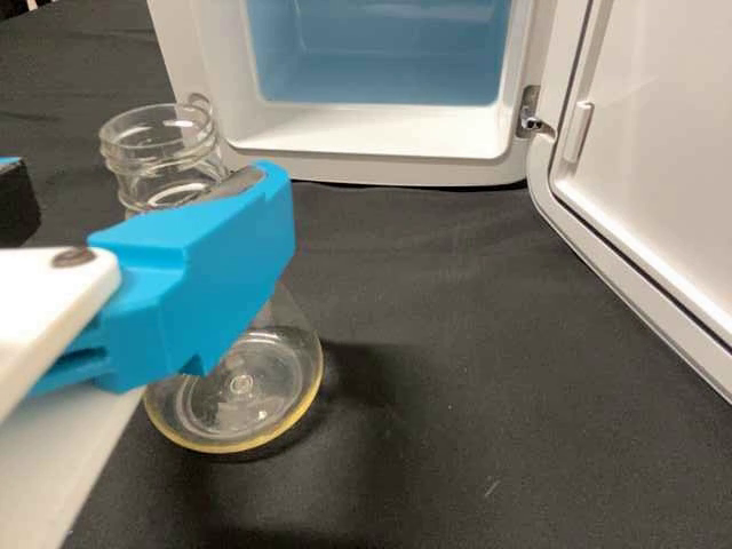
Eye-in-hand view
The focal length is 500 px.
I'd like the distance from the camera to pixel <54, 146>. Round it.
About 0.46 metres from the camera.
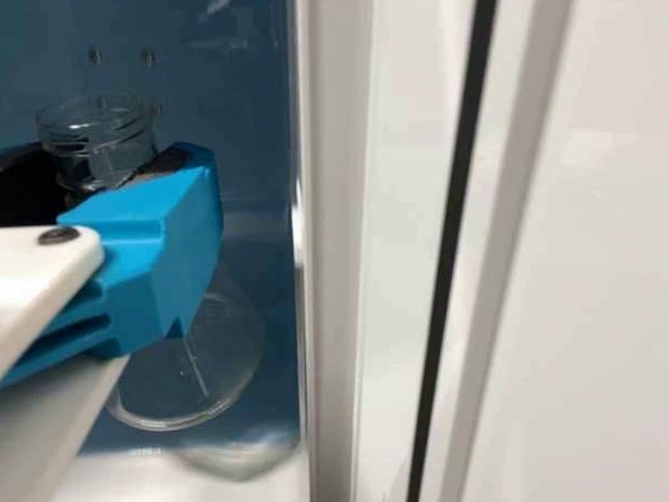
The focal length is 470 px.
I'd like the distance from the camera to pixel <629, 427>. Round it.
About 0.07 metres from the camera.
